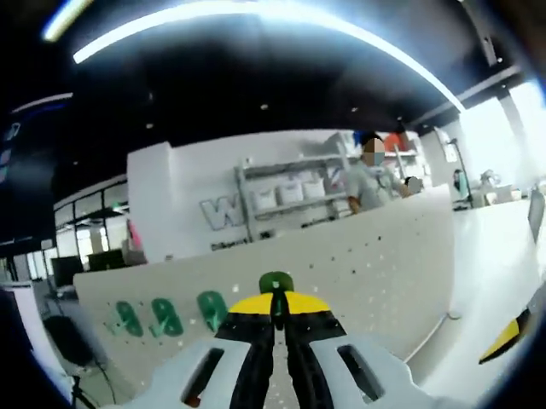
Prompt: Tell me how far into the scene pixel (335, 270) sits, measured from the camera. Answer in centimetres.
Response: Pixel (335, 270) sits about 18.1 centimetres away.

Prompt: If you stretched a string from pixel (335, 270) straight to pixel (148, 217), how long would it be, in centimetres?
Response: They're about 257.2 centimetres apart.

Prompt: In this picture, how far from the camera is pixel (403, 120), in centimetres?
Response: Maybe 300.1 centimetres.

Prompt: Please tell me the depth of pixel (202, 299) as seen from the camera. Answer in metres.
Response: Around 0.143 metres.

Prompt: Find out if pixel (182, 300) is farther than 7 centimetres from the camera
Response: yes

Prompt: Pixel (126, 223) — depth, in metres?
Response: Depth: 1.810 metres.

